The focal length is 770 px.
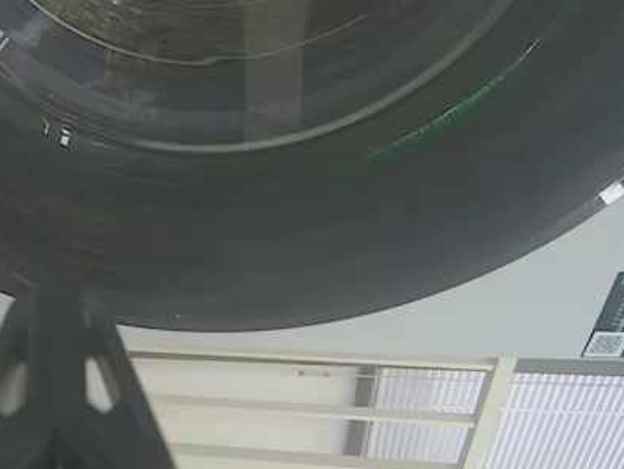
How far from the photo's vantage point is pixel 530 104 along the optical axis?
364 millimetres

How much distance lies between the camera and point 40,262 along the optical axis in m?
0.368

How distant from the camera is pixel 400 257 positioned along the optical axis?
0.393 metres

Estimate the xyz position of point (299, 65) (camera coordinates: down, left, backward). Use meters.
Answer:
(-0.085, 0.005, -0.396)

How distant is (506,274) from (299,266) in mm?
119

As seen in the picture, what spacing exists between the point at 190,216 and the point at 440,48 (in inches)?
5.42

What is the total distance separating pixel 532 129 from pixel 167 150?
0.160 m

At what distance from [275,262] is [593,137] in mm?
146

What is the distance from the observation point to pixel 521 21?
35.6 cm

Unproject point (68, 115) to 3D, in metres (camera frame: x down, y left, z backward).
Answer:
(-0.058, 0.116, -0.363)

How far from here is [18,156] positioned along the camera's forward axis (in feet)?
1.130

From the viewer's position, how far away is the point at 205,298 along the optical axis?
0.393m

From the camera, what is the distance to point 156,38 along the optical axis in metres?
0.404

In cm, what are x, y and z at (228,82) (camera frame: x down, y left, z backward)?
(-7.7, 4.0, -39.6)

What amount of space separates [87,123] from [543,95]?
203mm

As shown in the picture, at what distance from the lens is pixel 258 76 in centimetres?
39.7

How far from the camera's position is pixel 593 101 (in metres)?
0.362

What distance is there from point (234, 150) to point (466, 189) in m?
0.105
